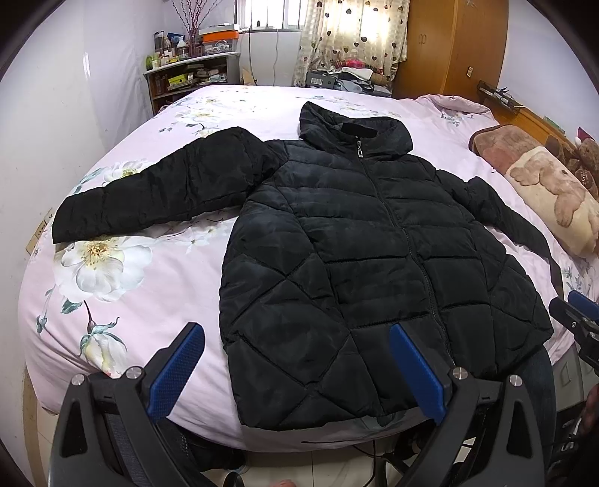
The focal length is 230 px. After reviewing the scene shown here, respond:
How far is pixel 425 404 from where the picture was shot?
6.5cm

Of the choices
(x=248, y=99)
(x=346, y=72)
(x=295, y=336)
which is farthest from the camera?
(x=346, y=72)

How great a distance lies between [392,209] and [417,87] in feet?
5.827

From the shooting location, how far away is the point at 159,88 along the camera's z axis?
125.0cm

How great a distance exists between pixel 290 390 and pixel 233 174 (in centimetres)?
27.0

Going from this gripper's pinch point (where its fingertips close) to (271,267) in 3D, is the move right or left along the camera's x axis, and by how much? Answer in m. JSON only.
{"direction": "left", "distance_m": 0.023}

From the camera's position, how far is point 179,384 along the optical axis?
0.076 meters

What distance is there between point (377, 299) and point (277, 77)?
219.8 cm

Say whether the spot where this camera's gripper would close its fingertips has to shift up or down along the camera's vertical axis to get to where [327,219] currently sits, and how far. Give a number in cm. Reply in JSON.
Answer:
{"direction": "up", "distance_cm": 8.3}

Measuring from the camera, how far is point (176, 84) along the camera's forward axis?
125.8 centimetres

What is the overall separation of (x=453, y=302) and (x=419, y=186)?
24.2 centimetres

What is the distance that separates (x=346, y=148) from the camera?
43.3 cm

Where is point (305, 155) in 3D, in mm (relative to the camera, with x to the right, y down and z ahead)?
(18, -183, 387)

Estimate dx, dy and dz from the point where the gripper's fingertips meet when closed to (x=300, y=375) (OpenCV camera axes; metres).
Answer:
(0.004, 0.059, 0.036)

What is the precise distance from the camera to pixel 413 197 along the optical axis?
0.360 m

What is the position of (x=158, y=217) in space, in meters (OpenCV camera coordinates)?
(-0.186, -0.054, 0.270)

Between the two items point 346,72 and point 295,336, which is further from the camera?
point 346,72

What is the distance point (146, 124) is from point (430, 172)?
81.9 centimetres

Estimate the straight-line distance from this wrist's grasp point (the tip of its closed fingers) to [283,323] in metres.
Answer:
0.064

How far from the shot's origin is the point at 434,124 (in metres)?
0.813

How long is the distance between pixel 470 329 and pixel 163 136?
0.761 metres

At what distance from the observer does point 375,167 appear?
0.395 m

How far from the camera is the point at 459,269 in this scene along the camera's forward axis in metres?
0.260

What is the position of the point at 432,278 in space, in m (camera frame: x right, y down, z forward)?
(0.170, 0.027, 0.249)

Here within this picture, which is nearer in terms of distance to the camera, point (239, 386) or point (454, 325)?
point (239, 386)

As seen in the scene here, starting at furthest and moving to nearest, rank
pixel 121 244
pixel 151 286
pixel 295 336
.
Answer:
pixel 121 244
pixel 151 286
pixel 295 336
